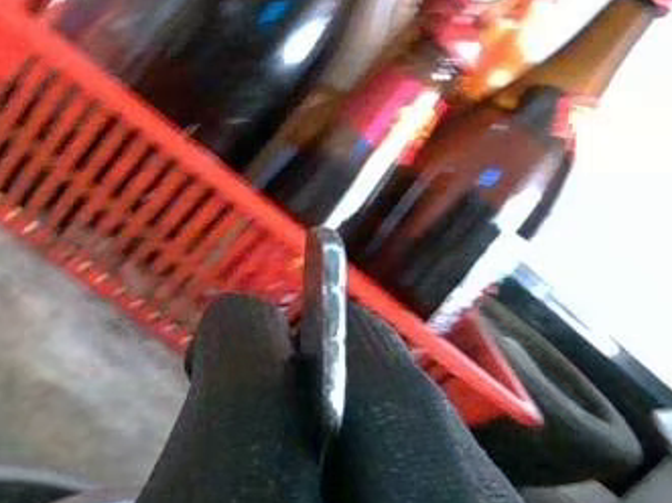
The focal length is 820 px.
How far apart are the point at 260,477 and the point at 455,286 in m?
0.31

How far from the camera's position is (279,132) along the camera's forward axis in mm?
369

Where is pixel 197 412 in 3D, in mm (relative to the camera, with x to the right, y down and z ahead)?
(-12, 14, 70)

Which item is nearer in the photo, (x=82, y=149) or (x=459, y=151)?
(x=82, y=149)

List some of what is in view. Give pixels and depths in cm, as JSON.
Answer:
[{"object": "spoon", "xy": [327, 319], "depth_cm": 7.4}]

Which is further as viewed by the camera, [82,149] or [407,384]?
[82,149]

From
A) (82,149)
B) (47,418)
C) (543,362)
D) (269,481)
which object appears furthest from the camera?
(543,362)

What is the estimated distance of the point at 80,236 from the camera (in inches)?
13.00

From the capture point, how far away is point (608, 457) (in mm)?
482

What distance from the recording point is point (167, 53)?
34.2 centimetres

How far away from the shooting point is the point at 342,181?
0.36 m

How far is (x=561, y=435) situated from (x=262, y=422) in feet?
1.43

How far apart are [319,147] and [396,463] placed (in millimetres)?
299

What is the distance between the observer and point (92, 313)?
0.33 meters

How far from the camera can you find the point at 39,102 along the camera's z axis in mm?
298

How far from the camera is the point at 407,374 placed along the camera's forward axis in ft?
0.25

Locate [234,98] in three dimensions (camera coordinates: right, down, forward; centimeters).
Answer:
(-4.4, -6.5, 35.1)

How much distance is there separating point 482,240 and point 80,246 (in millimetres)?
171
